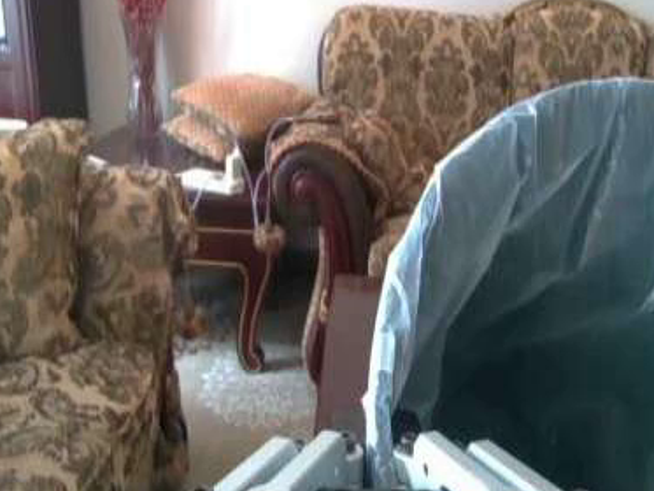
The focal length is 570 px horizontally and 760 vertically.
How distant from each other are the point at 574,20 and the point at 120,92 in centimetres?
210.2

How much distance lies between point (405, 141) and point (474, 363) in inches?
76.35

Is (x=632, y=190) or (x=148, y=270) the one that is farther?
(x=148, y=270)

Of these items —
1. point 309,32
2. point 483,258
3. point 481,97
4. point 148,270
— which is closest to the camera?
point 483,258

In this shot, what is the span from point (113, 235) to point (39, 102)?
1364 millimetres

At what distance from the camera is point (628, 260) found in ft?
0.757

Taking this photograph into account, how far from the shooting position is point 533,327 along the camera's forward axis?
0.246 metres

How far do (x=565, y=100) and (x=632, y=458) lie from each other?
12.2cm

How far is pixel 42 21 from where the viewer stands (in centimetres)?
243.1

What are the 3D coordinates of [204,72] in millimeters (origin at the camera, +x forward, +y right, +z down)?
(2723, -585, -619)

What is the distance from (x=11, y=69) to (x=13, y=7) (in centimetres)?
18.9

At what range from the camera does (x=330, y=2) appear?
262.7cm

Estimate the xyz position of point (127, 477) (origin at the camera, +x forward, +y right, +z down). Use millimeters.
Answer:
(1100, -382, 332)

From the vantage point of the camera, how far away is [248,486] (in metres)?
0.154

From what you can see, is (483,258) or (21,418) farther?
(21,418)

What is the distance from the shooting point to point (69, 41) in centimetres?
264.0

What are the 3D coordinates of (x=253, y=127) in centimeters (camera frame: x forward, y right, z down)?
(218.8, -28.2, -34.2)

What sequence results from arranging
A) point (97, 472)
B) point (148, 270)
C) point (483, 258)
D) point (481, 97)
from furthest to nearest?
point (481, 97) → point (148, 270) → point (97, 472) → point (483, 258)

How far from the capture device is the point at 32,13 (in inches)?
92.84

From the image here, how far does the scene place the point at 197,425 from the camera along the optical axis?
190.1 cm

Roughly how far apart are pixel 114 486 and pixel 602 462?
0.978 metres

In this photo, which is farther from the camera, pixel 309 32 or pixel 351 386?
pixel 309 32

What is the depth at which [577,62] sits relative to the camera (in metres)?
2.297
